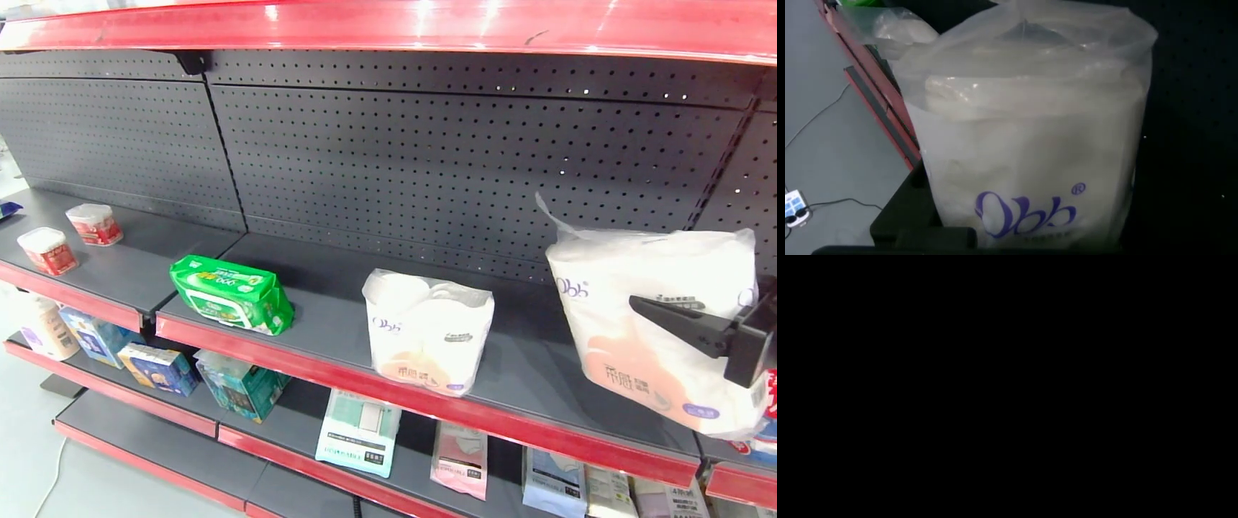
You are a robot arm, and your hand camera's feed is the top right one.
Measured from the camera, the spot at pixel <841, 204> is 125 centimeters away.
The spot at pixel <838, 175> appears at a camera distance of 130 centimeters.
The spot at pixel <864, 216> has a depth from the camera of 124 centimeters.
In this image, the depth of the spot at pixel <799, 177> is roughly 128 centimeters.
The 3D distance between the spot at pixel <841, 204> and the spot at pixel <864, 216> comes to 14 centimeters.
From the look of it, the spot at pixel <802, 111> is 143 centimeters from the camera.
The distance from the spot at pixel <838, 175> to the spot at pixel <856, 174> is 9 centimeters.
